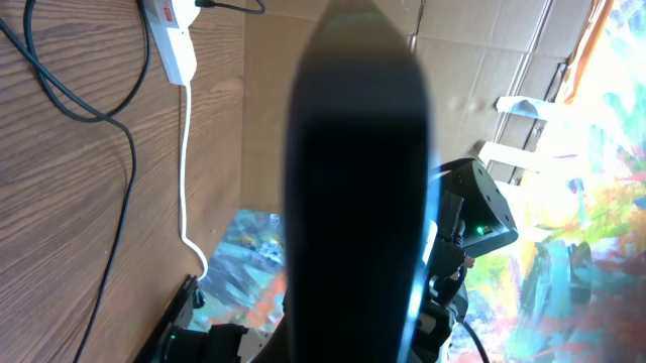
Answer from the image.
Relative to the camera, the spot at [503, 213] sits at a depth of 0.23 m.
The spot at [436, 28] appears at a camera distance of 0.84 m.
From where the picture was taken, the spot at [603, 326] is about 1.20 m away.
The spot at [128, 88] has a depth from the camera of 0.40 m.
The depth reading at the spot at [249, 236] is 1.15 m.
